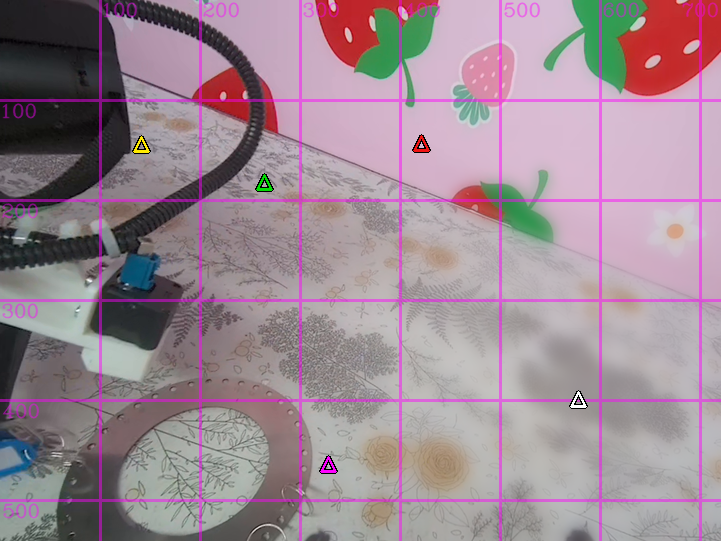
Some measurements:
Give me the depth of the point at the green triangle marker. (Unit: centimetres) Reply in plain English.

Approximately 59 cm.

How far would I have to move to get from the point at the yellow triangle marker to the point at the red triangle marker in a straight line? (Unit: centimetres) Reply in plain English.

I get 35 cm.

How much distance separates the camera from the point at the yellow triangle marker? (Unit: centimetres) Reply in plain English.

The depth is 63 cm.

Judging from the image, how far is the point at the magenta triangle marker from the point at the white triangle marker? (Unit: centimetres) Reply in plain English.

About 22 cm, straight-line.

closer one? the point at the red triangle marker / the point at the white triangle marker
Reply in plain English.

the point at the white triangle marker

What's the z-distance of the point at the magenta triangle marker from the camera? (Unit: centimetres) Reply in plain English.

The camera is 31 cm from the point at the magenta triangle marker.

